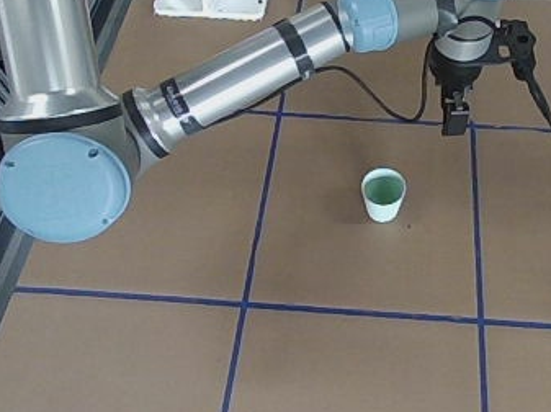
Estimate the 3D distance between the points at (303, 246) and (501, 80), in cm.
56.0
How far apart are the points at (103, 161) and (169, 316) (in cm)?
51.4
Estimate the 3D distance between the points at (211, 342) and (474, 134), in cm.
63.1
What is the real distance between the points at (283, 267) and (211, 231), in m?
0.15
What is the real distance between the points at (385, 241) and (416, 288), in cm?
10.3
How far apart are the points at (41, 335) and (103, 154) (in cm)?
58.4
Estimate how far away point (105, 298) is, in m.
1.03
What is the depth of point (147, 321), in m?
1.01
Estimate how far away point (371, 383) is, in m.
0.95
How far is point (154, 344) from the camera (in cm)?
98.4
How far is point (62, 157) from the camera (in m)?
0.57
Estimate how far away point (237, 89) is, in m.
0.76
